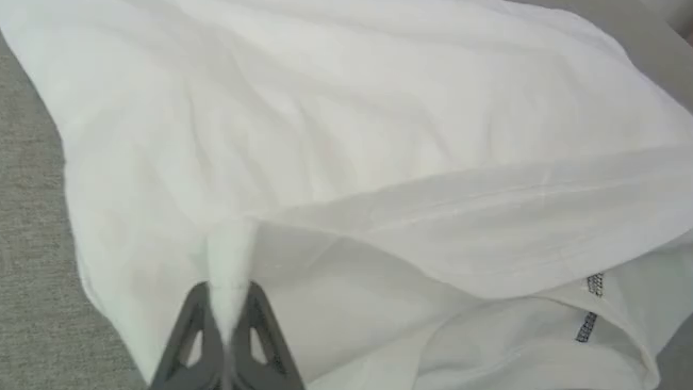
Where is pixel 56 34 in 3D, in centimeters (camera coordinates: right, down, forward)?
(-10.8, -6.1, 18.5)

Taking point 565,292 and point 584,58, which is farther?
point 584,58

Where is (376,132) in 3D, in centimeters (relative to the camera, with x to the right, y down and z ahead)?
(1.1, -2.5, 22.2)

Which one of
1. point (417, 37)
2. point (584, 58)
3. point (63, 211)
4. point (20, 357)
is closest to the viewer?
point (20, 357)

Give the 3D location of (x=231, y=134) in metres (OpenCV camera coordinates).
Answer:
(-0.041, -0.021, 0.183)

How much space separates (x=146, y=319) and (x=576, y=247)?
174 mm

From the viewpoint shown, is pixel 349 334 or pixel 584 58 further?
pixel 584 58

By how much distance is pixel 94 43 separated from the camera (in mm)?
185

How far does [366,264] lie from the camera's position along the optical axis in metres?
0.179

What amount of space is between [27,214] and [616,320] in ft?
0.829

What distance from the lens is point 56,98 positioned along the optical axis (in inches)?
6.94

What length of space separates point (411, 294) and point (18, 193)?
0.139m

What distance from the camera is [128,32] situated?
19.3cm

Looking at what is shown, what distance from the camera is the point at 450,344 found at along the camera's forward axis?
0.206m

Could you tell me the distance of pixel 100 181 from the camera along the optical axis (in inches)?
6.40

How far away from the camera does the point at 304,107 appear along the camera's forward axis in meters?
0.213

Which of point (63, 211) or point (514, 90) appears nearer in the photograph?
point (63, 211)

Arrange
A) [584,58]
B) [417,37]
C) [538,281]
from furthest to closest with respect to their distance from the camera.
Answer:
[584,58], [417,37], [538,281]

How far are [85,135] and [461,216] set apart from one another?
138mm

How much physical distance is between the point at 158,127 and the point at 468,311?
0.134 metres

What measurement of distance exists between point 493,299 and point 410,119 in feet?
0.267

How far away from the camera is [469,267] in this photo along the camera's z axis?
0.205 meters

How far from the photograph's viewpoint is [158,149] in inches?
6.66
